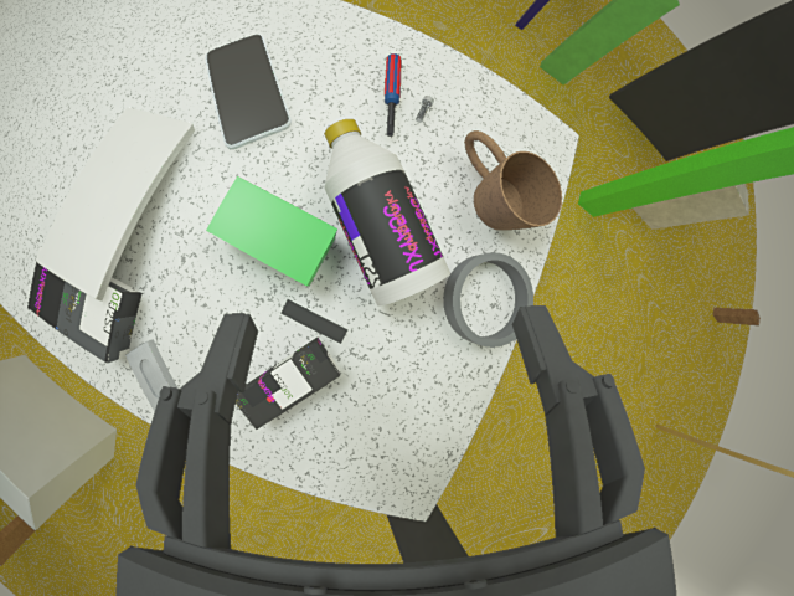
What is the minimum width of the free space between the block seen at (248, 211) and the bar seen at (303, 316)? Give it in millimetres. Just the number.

19

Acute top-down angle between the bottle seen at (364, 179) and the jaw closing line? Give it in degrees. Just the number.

67

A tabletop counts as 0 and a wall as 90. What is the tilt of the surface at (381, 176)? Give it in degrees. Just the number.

8

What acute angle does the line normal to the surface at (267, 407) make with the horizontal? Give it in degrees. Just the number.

90

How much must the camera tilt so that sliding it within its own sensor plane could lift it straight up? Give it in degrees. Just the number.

77

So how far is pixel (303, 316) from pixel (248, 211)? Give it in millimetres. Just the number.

102

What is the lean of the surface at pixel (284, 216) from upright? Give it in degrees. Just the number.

90

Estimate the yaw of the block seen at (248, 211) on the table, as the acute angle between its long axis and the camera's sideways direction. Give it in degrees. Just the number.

28

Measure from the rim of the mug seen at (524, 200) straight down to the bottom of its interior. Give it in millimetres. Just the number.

59

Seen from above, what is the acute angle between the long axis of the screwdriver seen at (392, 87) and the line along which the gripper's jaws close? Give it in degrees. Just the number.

87

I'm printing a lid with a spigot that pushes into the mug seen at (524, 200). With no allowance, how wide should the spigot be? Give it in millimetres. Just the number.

68

